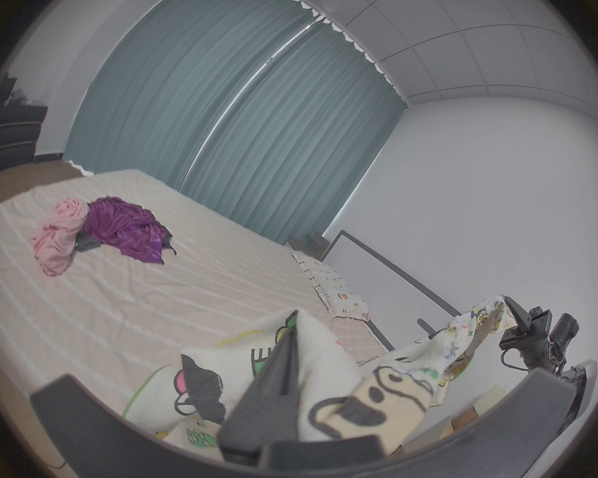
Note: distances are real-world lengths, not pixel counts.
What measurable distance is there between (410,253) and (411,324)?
499 mm

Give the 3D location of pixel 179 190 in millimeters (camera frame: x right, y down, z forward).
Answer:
(-1158, -471, 1411)

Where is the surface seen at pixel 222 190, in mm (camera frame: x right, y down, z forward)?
(-759, -477, 1556)

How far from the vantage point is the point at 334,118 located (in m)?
1.59

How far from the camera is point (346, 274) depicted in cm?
149.6

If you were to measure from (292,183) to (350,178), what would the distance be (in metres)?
0.73

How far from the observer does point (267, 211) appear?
178.3 centimetres

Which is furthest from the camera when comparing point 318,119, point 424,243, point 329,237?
point 329,237

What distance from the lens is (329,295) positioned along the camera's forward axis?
1020mm

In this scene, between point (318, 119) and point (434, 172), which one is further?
point (318, 119)

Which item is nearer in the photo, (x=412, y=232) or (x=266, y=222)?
(x=412, y=232)

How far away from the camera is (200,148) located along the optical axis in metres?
1.33

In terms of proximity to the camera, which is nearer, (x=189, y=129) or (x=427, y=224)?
(x=427, y=224)

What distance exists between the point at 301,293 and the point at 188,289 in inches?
25.04

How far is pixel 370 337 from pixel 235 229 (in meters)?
1.23

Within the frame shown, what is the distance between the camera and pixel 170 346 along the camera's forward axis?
29.4 centimetres

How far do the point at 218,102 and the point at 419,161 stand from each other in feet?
6.49

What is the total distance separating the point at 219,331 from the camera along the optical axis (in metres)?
0.42

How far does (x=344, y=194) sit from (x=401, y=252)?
1.09 meters

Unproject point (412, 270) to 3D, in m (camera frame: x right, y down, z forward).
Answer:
(0.788, 0.218, 1.029)

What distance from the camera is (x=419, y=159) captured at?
1347 mm

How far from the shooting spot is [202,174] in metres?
1.43

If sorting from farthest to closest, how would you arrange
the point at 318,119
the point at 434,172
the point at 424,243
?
the point at 318,119 → the point at 434,172 → the point at 424,243
